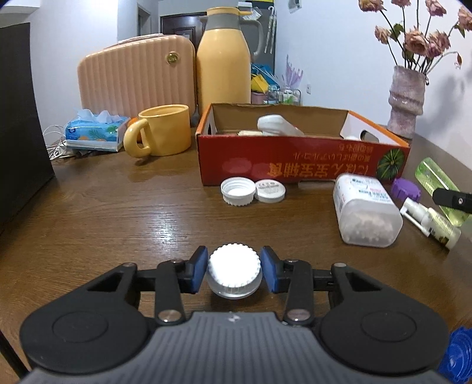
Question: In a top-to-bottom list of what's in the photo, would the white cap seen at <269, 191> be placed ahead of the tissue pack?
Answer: No.

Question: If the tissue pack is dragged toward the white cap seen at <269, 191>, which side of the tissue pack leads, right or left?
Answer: Right.

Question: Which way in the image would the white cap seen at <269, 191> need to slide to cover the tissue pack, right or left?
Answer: Left.

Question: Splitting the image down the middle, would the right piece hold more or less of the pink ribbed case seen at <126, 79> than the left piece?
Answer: Less.

